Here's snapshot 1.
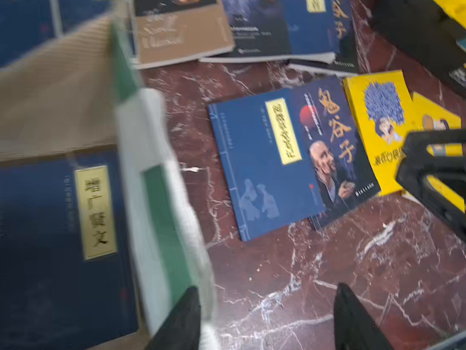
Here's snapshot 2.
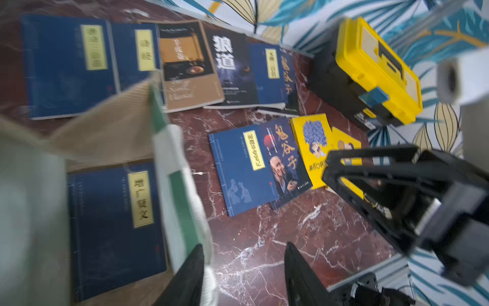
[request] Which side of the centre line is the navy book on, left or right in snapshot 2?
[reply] left
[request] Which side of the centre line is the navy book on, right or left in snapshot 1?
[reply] left
